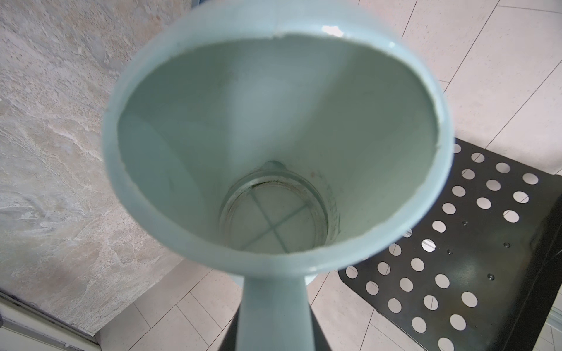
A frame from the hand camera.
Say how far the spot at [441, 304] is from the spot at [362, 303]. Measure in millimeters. around 199 mm
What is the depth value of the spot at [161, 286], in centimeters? around 48.4 cm
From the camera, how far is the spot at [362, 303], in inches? around 20.2 in
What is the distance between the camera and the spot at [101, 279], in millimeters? around 330 mm
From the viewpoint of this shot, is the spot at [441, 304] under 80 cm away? yes
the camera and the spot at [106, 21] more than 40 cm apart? no
